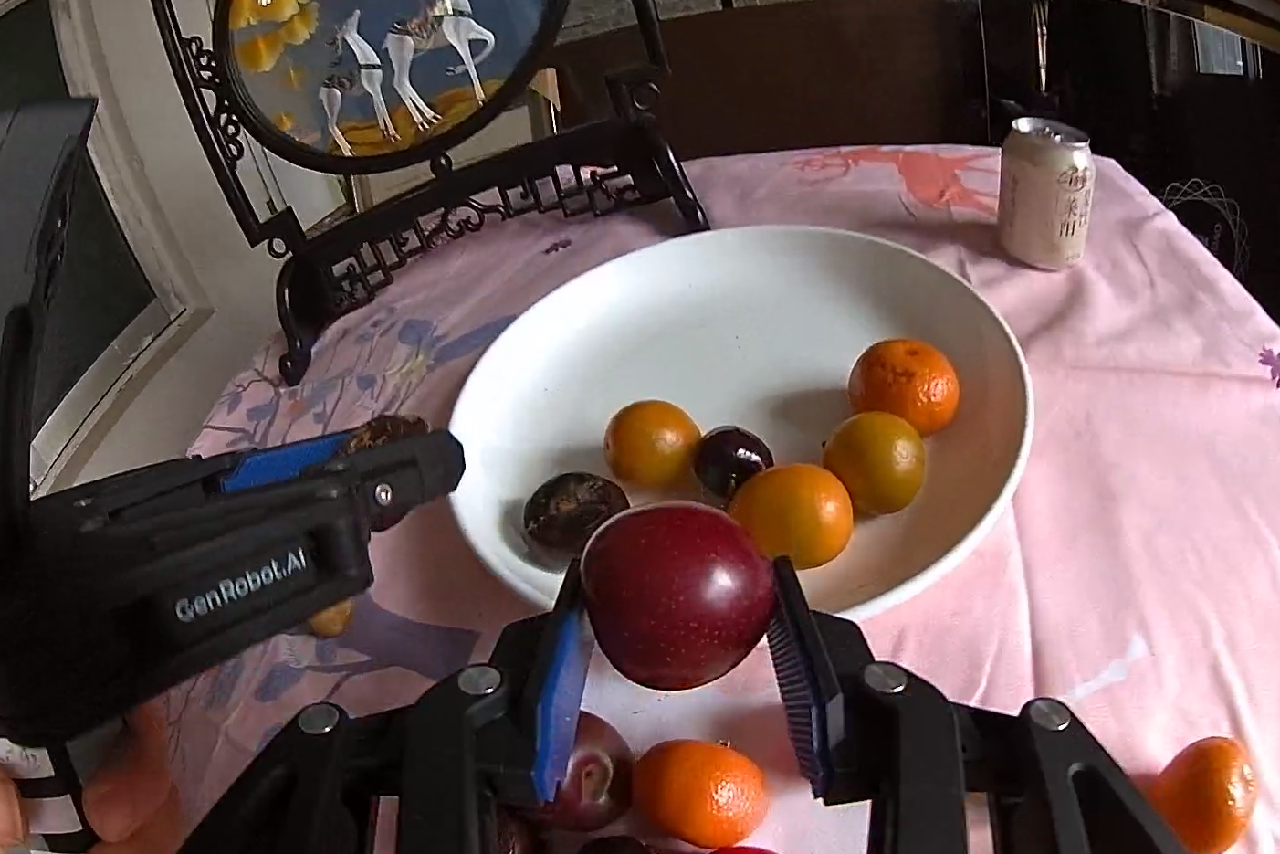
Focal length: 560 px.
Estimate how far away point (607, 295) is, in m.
0.318
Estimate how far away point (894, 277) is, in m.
0.278
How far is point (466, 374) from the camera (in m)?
0.321
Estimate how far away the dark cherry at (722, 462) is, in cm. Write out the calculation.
Physical size ≈ 2.8 cm
Edges: (699, 483), (756, 434)
Size in pixels = √((756 − 699)² + (483 − 434)²) = 75 px
Depth = focal length × physical size / size in pixels = 560 × 2.8 / 75 = 20.9 cm
